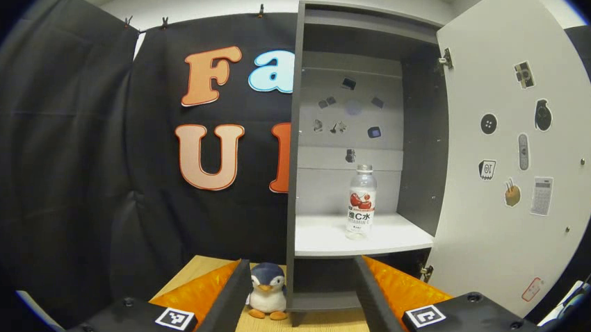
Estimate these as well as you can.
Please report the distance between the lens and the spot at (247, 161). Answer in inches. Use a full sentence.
The range from the camera to the spot at (247, 161) is 34.8 inches.
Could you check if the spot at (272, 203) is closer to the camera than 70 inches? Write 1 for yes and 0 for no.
1
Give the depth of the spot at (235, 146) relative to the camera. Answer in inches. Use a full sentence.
Relative to the camera, the spot at (235, 146) sits at a depth of 34.7 inches.
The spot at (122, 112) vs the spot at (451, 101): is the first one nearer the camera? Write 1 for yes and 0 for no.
0
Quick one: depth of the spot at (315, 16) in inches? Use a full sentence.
From where the picture was taken, the spot at (315, 16) is about 15.8 inches away.
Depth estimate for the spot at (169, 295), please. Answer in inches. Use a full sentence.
In this image, the depth of the spot at (169, 295) is roughly 3.3 inches.
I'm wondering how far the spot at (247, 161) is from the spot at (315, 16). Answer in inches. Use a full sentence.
The estimated distance from the spot at (247, 161) to the spot at (315, 16) is 25.7 inches.
